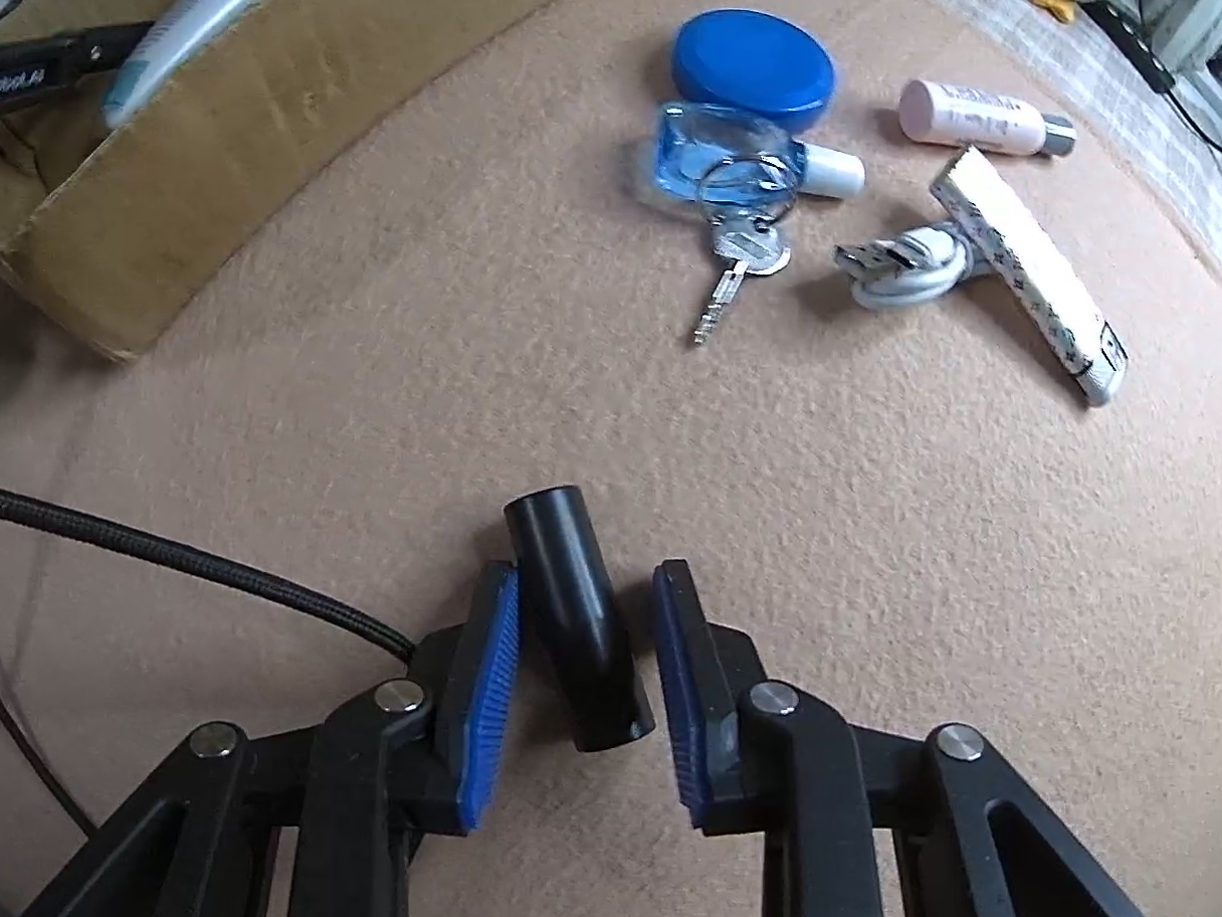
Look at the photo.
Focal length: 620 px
**Suppose the white cap at column 830, row 172 is moved to where the small black cylinder at column 568, row 598 now sits. Which way does it go in the image, right or left?**
left

**Suppose a detector swapped the horizontal pixel positions of the small black cylinder at column 568, row 598 and the round blue lid, with x growing rightward. Would the x-value it gives the small black cylinder at column 568, row 598 be too small or too large?**
too large

**To centre the white cap at column 830, row 172 in the next shot, should the wrist yaw right or left?**
right

**In which direction, left or right, would the cardboard box at column 138, row 194 travel across the frame if it were brought toward the middle?**
right

